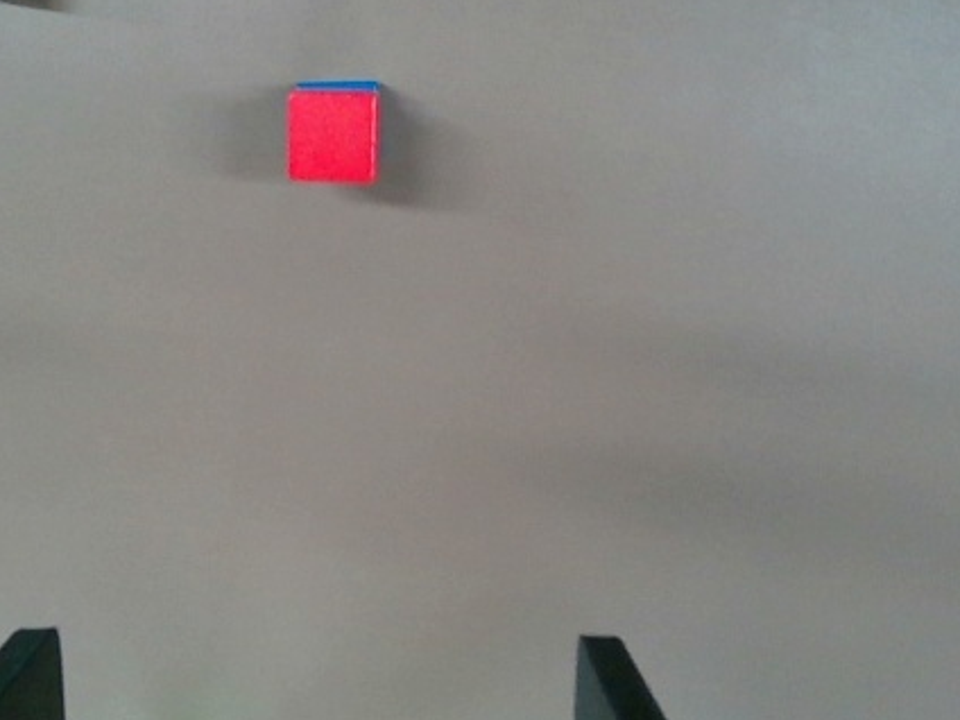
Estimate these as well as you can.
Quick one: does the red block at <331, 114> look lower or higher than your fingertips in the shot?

Higher.

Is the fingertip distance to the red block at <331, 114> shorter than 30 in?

Yes.

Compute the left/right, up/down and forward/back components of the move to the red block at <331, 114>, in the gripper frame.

Left 0.6 in; up 5.8 in; forward 13.6 in.

